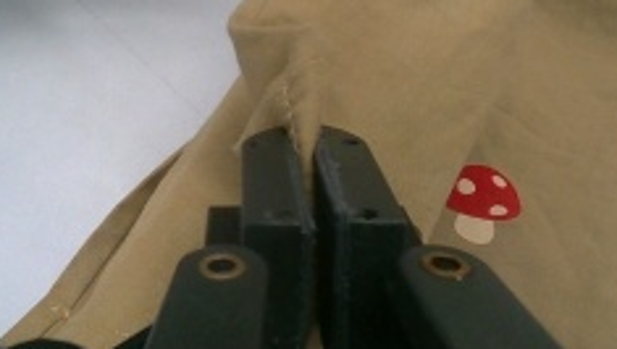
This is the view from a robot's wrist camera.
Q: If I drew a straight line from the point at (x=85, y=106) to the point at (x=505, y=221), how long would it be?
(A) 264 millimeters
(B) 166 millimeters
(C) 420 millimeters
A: B
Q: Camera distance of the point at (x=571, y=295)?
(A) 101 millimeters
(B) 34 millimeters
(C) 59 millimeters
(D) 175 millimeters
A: D
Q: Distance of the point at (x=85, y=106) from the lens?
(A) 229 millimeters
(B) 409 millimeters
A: A
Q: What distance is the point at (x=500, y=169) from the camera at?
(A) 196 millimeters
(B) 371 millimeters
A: A
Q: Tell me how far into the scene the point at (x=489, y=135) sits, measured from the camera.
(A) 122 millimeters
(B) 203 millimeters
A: B
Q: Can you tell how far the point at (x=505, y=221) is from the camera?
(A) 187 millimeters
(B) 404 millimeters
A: A
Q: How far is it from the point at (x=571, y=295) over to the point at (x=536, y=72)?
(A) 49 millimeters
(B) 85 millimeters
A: B
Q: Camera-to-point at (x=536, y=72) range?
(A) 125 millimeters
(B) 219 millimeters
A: B
